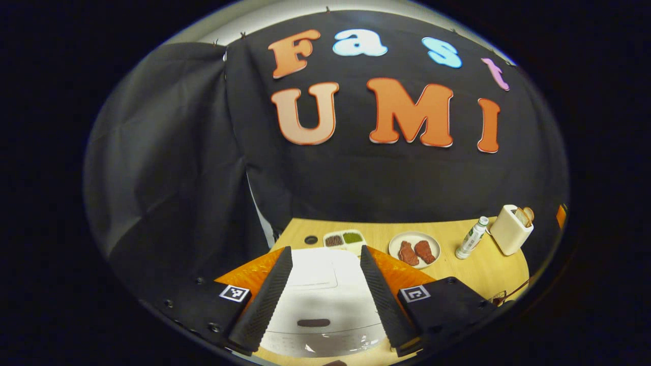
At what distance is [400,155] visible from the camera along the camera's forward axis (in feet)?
1.966

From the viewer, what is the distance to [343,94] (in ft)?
1.798

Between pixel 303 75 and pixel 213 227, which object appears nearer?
pixel 303 75

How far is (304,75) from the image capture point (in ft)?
1.801

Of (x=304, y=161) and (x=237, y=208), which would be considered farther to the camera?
(x=237, y=208)

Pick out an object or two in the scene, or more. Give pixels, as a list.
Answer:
- rice cooker (321, 300)

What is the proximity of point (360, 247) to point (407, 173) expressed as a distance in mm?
392

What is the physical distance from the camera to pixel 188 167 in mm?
530

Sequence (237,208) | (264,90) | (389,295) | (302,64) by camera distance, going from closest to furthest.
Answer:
(389,295)
(302,64)
(264,90)
(237,208)

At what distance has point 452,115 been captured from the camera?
0.445m

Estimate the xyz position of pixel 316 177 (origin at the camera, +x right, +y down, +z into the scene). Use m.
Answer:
(-0.052, -0.045, 0.777)

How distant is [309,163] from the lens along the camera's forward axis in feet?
2.467

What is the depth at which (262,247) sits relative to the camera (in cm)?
113.0

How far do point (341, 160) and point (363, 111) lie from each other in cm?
25.7

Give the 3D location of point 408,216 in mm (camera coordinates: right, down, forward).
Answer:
(403, 171, 723)

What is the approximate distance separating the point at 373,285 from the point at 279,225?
1.098 m

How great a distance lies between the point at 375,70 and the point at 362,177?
52.7 centimetres

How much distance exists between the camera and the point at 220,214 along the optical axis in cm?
74.2
